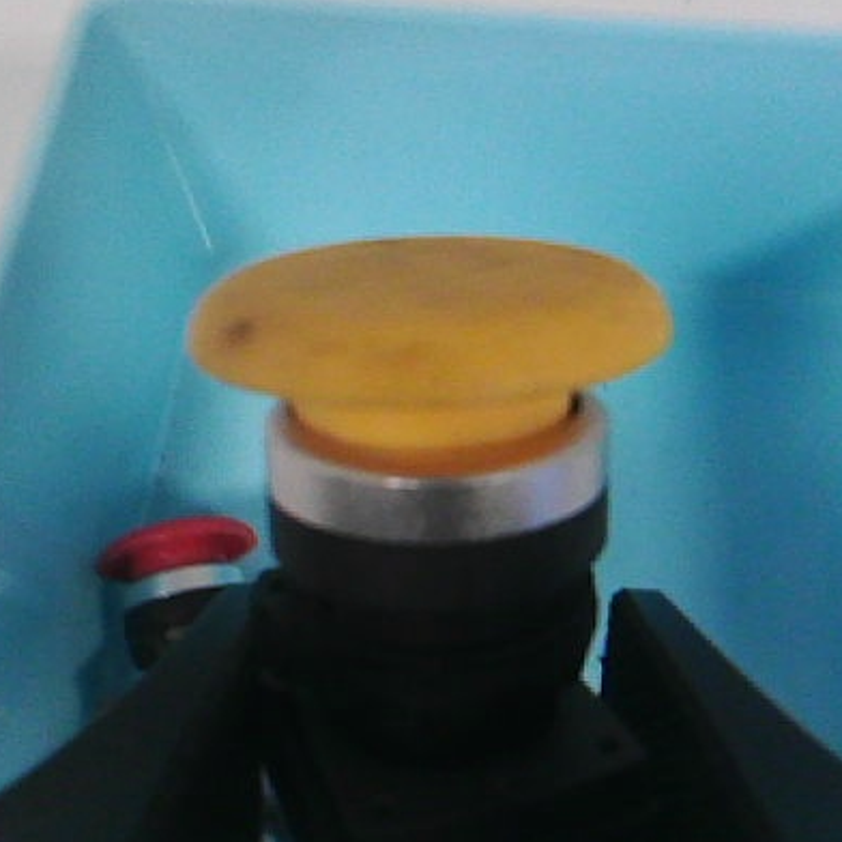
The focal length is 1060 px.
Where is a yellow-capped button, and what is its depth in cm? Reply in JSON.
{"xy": [411, 342], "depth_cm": 8.5}
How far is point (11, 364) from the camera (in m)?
0.217
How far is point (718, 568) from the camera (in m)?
0.290
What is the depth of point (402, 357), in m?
0.085
